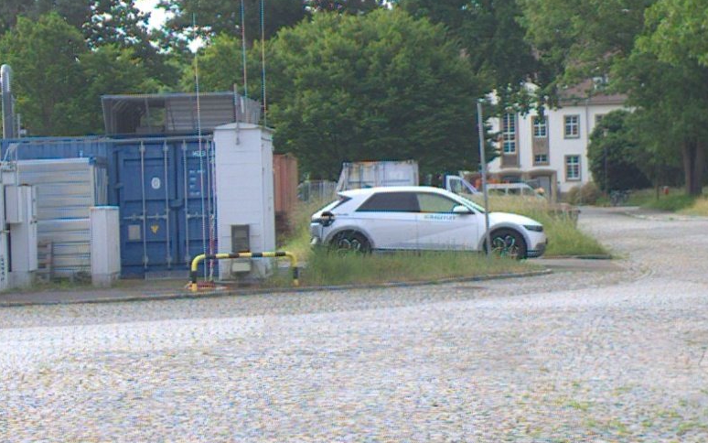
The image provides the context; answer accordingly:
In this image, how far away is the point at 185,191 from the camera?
56.4 metres

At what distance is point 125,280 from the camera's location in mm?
52080

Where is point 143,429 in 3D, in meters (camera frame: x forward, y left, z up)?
(21.10, 1.42, -1.39)

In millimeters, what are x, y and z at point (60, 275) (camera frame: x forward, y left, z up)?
(52095, 4878, -880)

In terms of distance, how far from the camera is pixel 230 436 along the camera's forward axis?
67.3 ft

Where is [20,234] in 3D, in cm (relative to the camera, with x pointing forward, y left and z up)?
(5051, 538, -21)

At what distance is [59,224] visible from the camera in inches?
2041

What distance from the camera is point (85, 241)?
5420 cm

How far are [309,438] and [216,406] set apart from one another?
3.82 m

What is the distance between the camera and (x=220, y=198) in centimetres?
5642

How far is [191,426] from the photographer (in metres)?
21.6

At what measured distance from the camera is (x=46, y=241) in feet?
169

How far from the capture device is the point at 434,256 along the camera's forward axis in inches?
2150
